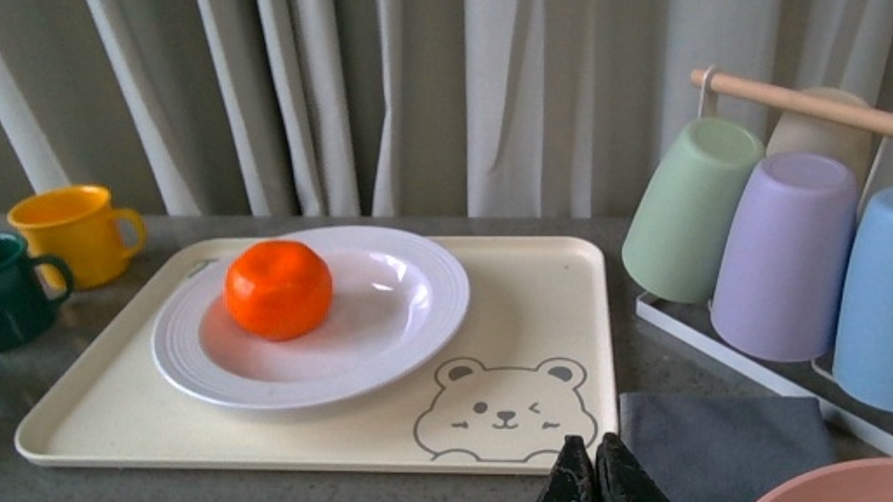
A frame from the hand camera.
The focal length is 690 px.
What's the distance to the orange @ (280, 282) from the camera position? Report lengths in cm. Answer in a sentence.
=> The distance from the camera to the orange @ (280, 282) is 47.9cm.
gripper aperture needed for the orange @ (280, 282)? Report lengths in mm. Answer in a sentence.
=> To grasp the orange @ (280, 282), the gripper must open about 73mm.
